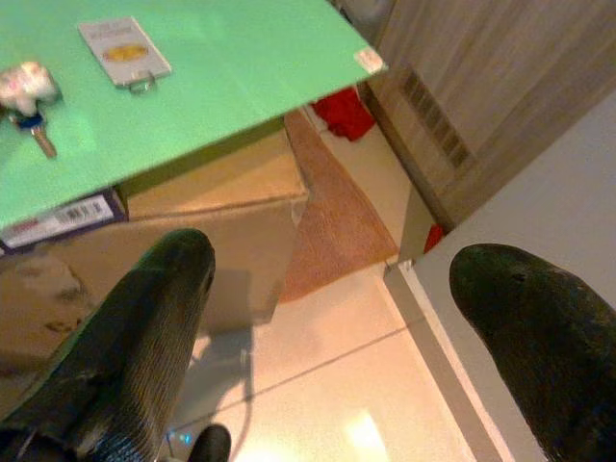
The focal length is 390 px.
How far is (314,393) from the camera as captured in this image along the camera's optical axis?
72.8 cm

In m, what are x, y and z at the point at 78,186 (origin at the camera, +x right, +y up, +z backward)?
(-0.155, 0.027, -0.268)

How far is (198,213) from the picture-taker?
0.333 m

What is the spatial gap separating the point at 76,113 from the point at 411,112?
0.732 metres

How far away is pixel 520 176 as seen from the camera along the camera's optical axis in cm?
49.4

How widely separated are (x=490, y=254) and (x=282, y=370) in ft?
2.327

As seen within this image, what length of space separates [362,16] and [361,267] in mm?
593

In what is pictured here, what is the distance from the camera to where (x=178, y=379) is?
8.1 cm

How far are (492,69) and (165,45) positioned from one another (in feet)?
1.801

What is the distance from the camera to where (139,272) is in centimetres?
7.4

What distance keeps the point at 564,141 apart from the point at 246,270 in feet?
1.295

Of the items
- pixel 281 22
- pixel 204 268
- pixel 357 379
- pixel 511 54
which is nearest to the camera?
pixel 204 268

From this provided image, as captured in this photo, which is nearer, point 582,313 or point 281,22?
point 582,313

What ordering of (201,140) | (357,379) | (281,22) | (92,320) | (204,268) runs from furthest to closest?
(357,379) > (281,22) > (201,140) > (204,268) > (92,320)

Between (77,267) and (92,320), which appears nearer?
(92,320)

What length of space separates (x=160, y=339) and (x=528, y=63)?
2.283 ft

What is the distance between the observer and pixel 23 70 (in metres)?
0.277

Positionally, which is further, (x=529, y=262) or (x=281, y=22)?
(x=281, y=22)

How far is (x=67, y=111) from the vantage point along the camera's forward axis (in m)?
0.294

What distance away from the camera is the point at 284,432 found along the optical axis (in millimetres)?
692

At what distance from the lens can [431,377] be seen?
76.7 centimetres

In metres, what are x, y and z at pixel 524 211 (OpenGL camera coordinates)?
(0.290, 0.019, -0.507)

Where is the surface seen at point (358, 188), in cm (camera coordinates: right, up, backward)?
(13.2, 9.1, -93.8)
